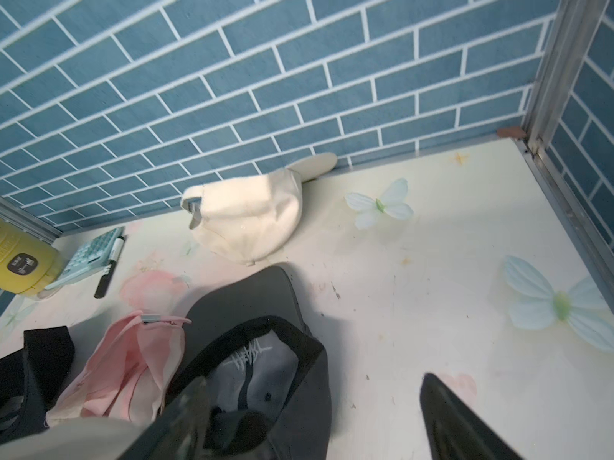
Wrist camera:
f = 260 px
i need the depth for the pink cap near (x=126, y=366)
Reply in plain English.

I'd estimate 0.362 metres.

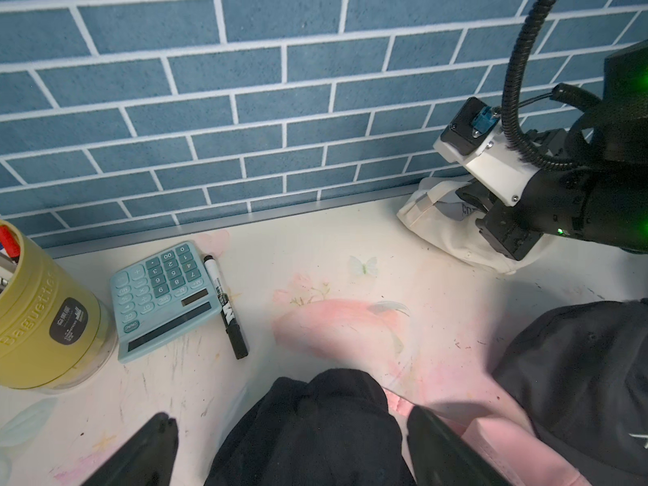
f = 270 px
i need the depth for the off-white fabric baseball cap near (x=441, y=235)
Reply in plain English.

I'd estimate 0.400 metres.

